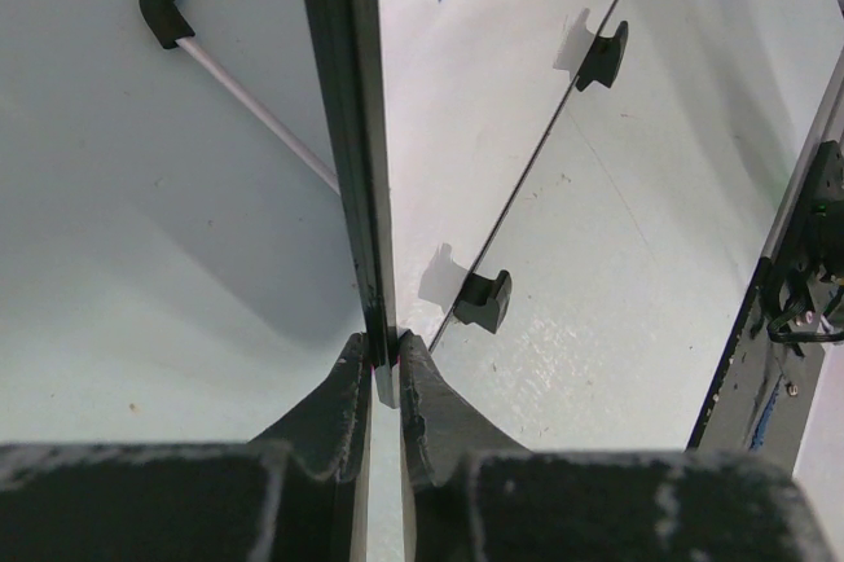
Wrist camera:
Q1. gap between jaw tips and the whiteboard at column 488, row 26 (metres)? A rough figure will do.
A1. Around 0.17 m.

